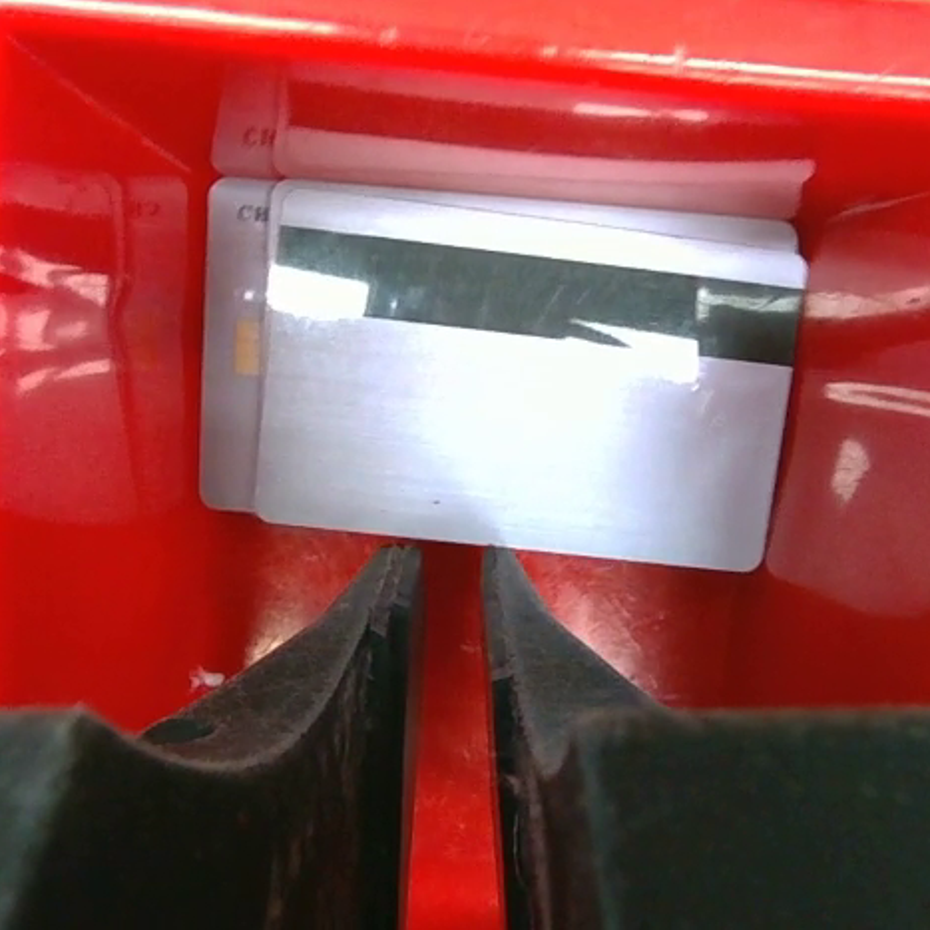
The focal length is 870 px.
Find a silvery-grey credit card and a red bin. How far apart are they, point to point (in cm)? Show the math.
Silvery-grey credit card: pixel (518, 423), depth ≈ 14.0 cm
Red bin: pixel (70, 373), depth ≈ 9.3 cm
Difference in the image plane ≈ 5.0 cm
Depth difference = 14.0 - 9.3 = 4.7 cm
Total distance = √(difference in the image plane² + depth difference²) = √(5.0² + 4.7²) = 6.9 cm
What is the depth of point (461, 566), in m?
0.151
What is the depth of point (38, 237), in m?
0.083
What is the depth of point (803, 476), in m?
0.137
